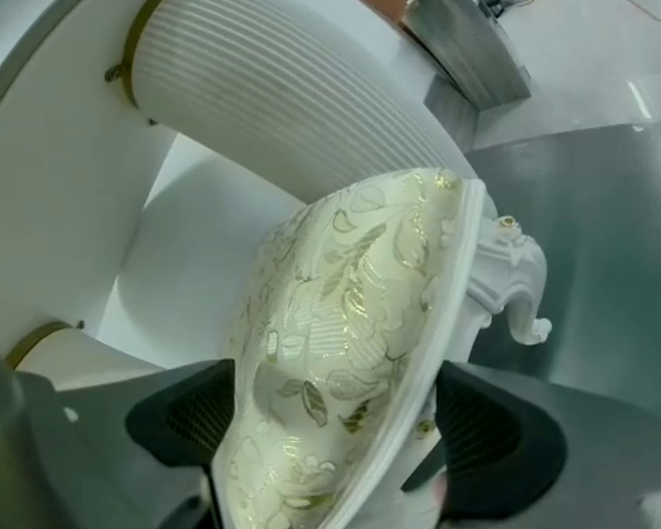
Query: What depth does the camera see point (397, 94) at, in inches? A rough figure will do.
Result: I'd say 9 in.
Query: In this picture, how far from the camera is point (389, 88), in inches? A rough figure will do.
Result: Its depth is about 9 in.
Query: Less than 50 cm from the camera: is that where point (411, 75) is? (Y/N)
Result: N
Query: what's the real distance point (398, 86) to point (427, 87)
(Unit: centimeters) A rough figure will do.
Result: About 100 cm apart.
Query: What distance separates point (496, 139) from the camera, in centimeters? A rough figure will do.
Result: 79 cm or so.
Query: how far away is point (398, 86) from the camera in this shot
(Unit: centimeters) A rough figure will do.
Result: Roughly 24 cm from the viewpoint.
